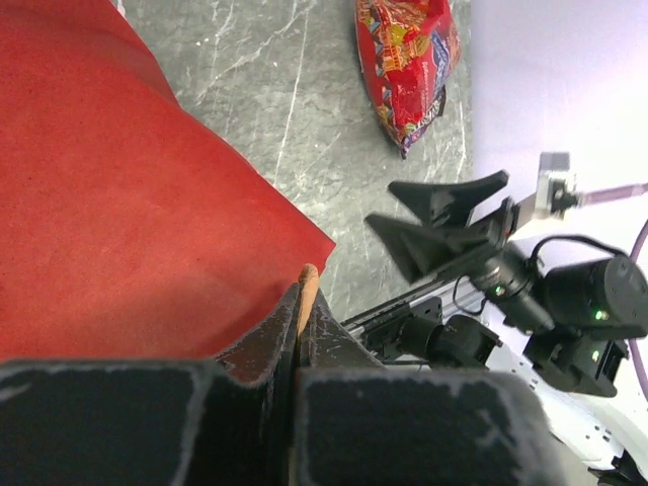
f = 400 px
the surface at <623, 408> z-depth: 16 in
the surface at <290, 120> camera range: 19 in
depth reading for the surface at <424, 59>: 19 in
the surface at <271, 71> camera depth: 18 in
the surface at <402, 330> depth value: 25 in
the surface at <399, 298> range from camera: 26 in
